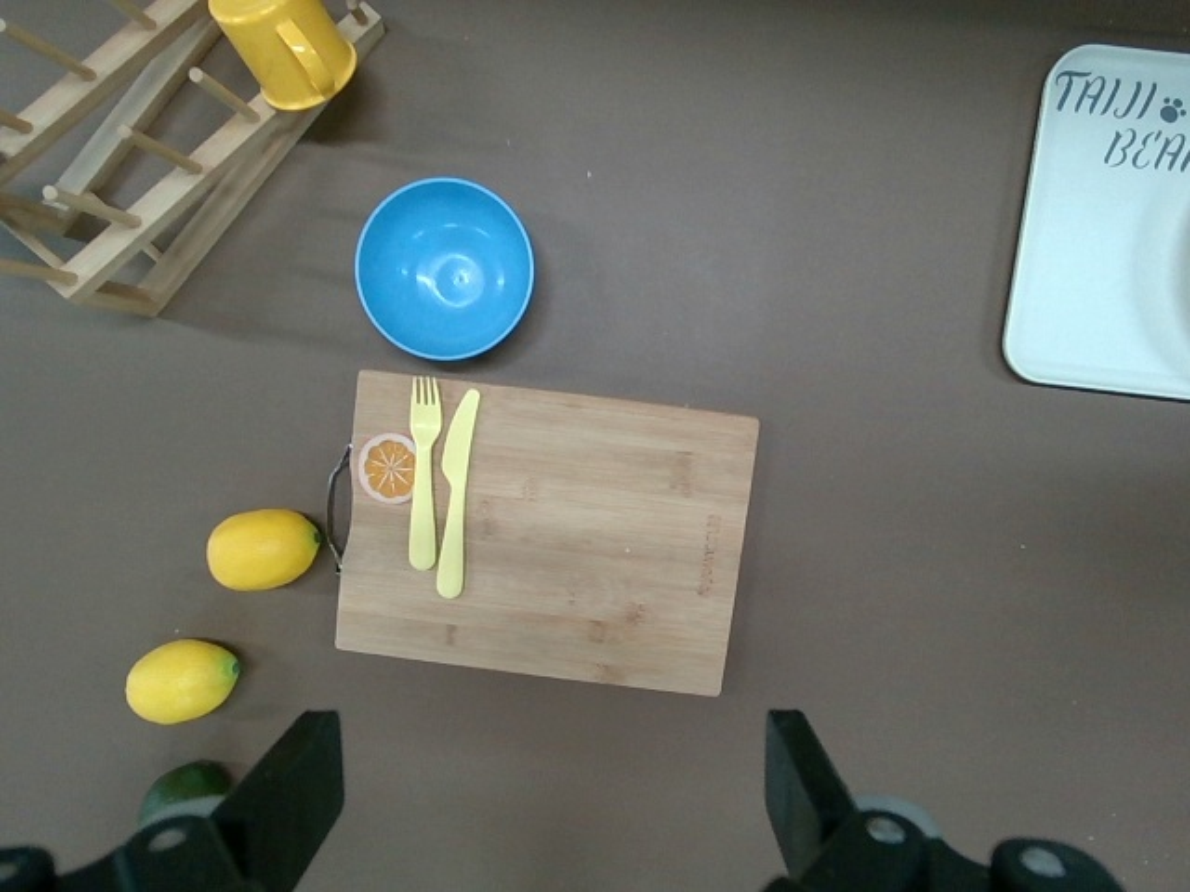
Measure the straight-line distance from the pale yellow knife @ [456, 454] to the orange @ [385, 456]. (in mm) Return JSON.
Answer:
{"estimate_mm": 59}
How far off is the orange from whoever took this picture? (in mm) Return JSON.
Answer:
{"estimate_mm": 589}
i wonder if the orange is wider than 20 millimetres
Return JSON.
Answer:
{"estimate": true}
